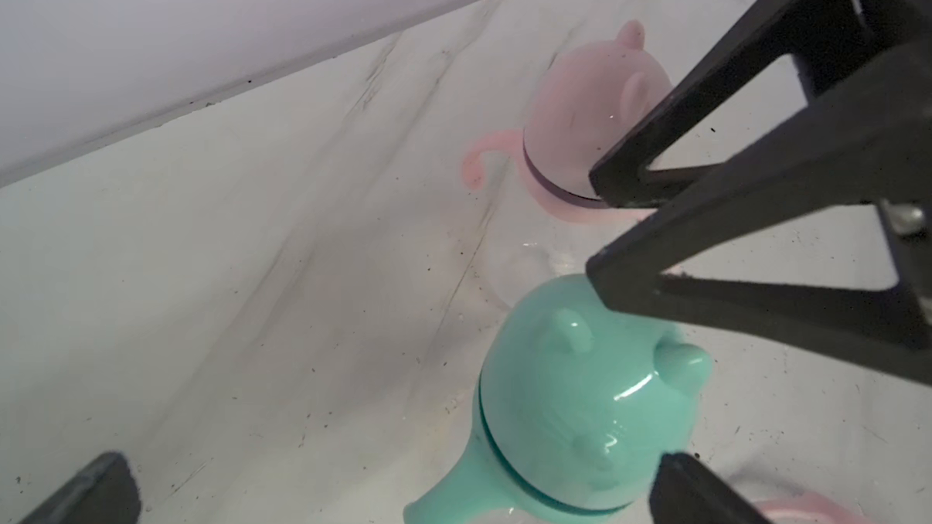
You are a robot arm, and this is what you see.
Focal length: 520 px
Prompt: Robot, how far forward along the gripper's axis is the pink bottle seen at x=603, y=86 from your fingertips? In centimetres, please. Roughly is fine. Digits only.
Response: 16

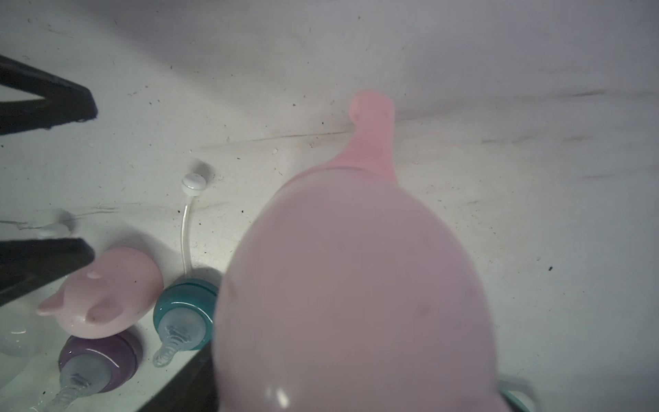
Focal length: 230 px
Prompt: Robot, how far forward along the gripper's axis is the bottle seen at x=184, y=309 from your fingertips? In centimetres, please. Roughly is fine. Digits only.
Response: 8

